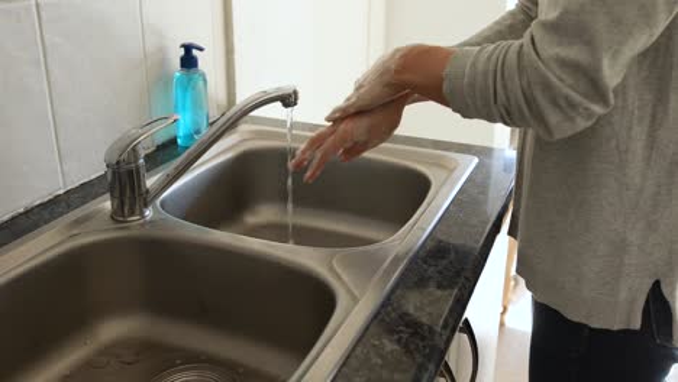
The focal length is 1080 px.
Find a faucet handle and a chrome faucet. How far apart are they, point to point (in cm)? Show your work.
Faucet handle: pixel (134, 141), depth ~ 133.5 cm
Chrome faucet: pixel (135, 167), depth ~ 135.3 cm
Gap in the image plane ~ 3.2 cm
Depth gap = 135.3 - 133.5 = 1.8 cm
Distance = sqrt(gap in the image plane**2 + depth gap**2) = sqrt(3.2**2 + 1.8**2) = 3.7 cm
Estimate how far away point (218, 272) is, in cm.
133.8
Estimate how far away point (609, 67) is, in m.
1.12
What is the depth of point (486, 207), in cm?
143.3
